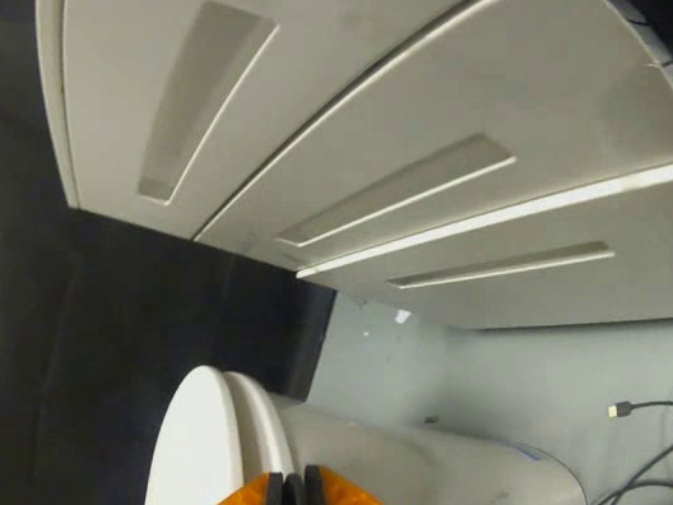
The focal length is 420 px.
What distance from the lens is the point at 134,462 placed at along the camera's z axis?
3.088ft

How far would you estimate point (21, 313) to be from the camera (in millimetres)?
785

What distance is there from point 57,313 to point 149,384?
33.4 centimetres

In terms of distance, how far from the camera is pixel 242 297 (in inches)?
45.67

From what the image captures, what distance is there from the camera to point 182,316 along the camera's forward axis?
1048mm

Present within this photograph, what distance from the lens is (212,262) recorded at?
43.42 inches

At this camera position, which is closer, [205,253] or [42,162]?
[42,162]

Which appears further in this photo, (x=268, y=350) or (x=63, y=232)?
(x=268, y=350)

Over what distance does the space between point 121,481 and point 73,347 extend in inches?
19.44

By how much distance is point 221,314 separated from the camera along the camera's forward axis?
3.662 feet

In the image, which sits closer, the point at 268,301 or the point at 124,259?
the point at 124,259

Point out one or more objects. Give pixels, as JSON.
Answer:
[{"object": "toilet", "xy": [460, 499]}]

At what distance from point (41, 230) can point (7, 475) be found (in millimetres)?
775

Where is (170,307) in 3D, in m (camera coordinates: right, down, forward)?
(-0.436, 0.159, 1.026)

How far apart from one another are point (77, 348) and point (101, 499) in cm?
55.2

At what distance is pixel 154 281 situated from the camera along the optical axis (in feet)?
3.285

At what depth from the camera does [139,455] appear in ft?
3.122

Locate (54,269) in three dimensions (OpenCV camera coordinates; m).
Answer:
(-0.676, 0.024, 0.845)
